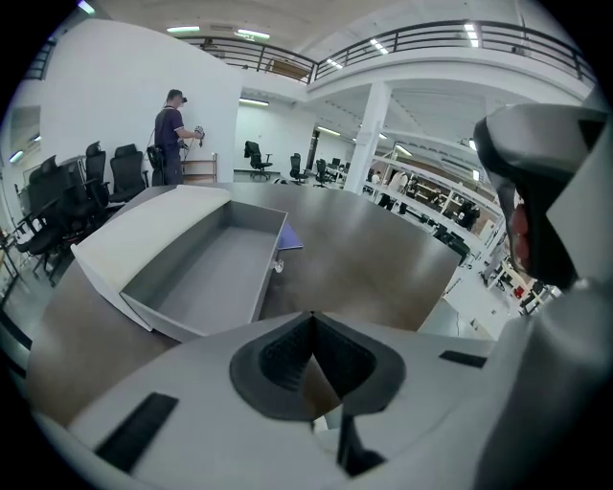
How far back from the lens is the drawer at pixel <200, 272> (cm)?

17.9 centimeters

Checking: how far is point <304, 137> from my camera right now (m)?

4.676 meters

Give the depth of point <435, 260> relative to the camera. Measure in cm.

36.7 centimeters

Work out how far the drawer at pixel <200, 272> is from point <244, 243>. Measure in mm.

94 millimeters

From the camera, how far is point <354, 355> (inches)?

2.3 inches

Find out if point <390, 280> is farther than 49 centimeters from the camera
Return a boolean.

false

